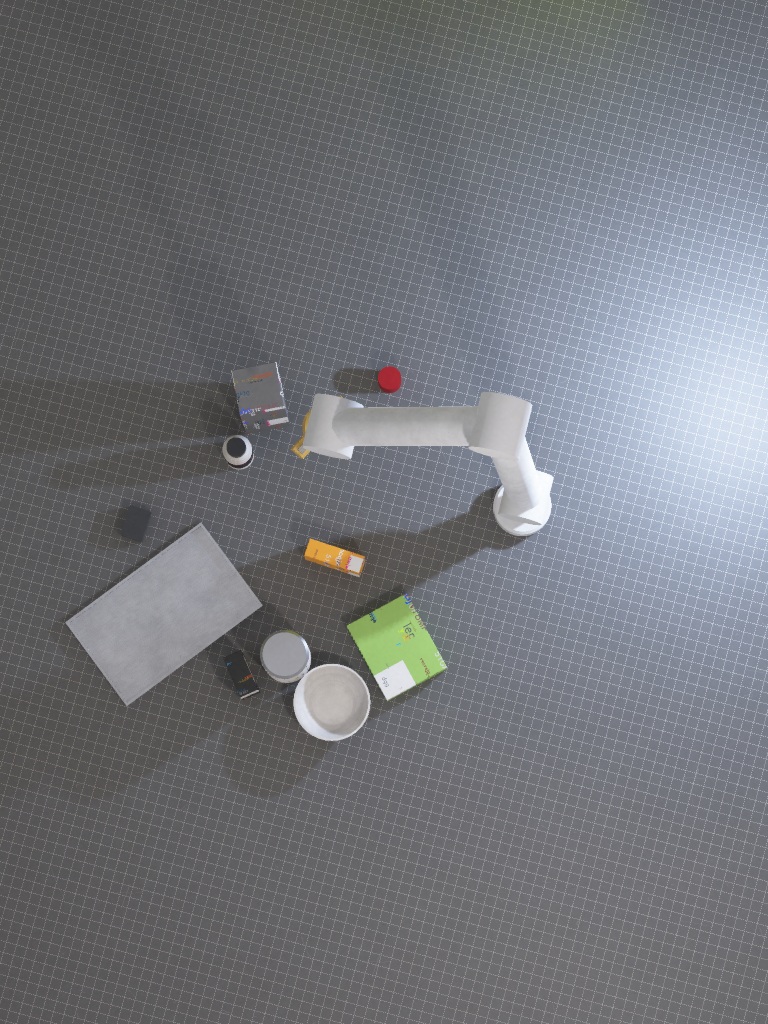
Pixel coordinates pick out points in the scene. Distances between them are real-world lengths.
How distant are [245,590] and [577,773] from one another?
0.583 m

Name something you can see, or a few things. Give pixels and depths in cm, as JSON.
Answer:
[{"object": "can", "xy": [285, 656], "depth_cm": 461.2}, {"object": "box", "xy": [241, 675], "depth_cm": 463.7}]

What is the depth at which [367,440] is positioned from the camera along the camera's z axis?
409.0 cm

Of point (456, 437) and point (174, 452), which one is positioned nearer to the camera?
point (456, 437)

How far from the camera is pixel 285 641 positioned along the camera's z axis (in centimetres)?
461.5

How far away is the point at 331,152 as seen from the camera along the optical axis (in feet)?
15.790

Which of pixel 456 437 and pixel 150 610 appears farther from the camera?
pixel 150 610

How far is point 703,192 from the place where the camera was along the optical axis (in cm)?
480.2

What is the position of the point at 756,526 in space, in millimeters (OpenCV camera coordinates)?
(576, 22, 4741)

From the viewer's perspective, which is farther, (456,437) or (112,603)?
(112,603)

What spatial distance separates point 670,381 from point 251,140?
75.9 centimetres

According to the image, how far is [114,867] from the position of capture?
468.7 cm

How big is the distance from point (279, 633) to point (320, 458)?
30.7cm

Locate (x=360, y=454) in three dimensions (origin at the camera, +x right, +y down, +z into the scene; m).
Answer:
(-0.036, -0.089, 4.758)

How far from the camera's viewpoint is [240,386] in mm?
4560

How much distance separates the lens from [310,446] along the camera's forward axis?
412.6 centimetres

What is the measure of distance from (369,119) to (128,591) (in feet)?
2.732

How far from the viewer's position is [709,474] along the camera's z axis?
4.751 meters
